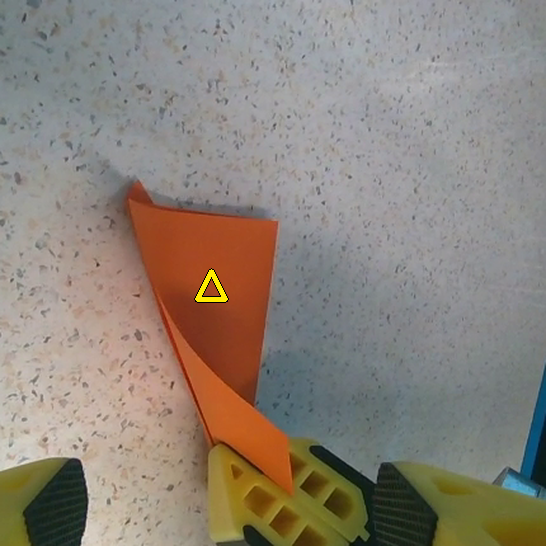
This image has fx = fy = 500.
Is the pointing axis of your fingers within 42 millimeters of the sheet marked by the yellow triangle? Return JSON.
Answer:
{"value": true}
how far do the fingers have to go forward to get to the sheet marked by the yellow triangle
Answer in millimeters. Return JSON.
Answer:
{"value_mm": 125}
